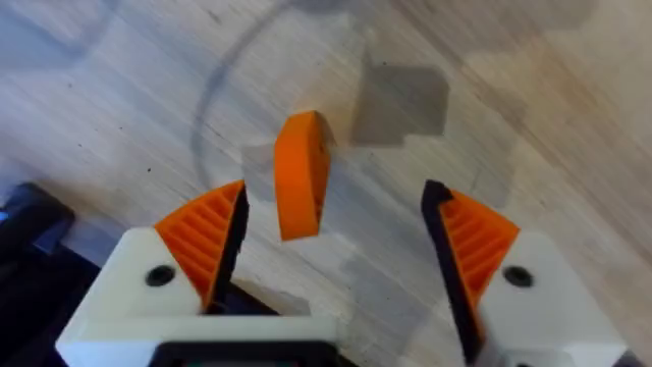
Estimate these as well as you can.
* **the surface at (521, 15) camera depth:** 0.214 meters
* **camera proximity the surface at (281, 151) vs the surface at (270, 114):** the surface at (281, 151)
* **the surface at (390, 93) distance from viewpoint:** 0.239 meters
